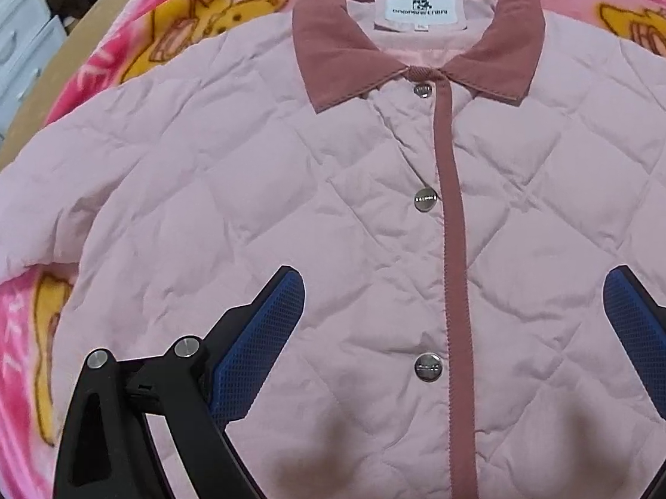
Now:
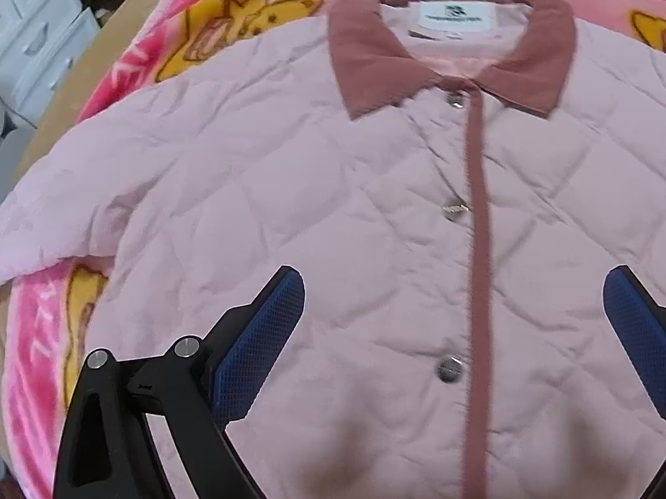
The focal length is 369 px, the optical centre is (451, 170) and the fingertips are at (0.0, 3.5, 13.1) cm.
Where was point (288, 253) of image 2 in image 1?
[254, 250]
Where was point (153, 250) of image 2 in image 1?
[117, 253]
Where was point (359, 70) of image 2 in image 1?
[325, 63]
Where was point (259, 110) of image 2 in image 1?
[223, 106]
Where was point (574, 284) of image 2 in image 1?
[554, 272]
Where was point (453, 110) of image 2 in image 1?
[421, 100]
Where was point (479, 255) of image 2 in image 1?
[454, 245]
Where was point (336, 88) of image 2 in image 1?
[301, 82]
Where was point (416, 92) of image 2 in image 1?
[382, 84]
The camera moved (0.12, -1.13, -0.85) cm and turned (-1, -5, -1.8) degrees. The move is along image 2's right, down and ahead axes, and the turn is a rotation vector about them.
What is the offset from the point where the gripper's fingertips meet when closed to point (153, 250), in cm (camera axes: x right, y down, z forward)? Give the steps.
Match in image 1: (117, 253)
Lens distortion: large, but it mostly cancels out here
With the camera's turn undone = (117, 253) rotated by (1, 5, 1.8) degrees = (170, 231)
Parallax in y = 231 − 250 = -19 px
Pixels from centre = 231 − 170 = 61 px
Depth = (focal length × move down − pixels from centre × move ahead) / parallax = (369 × (-1.13) − 61 × (-0.85)) / (-19) = (-416.97 − (-51.85)) / (-19) = -365.12 / (-19) = 19.2 cm
Right of the camera ≈ -21.0 cm
Down from the camera ≈ 5.6 cm
Offset = (right, down, depth) − fingertips = (-21.0, 5.6, 19.2) − (0.0, 3.5, 13.1) = (-21.0, 2.1, 6.1) cm
Is that point where the fingertips would close? no
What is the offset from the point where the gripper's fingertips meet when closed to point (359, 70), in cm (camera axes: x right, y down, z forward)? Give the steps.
Match in image 1: (325, 63)
Lens distortion: too large to triangulate
Estimated depth ≈ 29.1 cm
Right of the camera ≈ -7.6 cm
Down from the camera ≈ -8.3 cm
Offset = (right, down, depth) − fingertips = (-7.6, -8.3, 29.1) − (0.0, 3.5, 13.1) = (-7.6, -11.8, 16.0) cm
Is that point where the fingertips would close? no
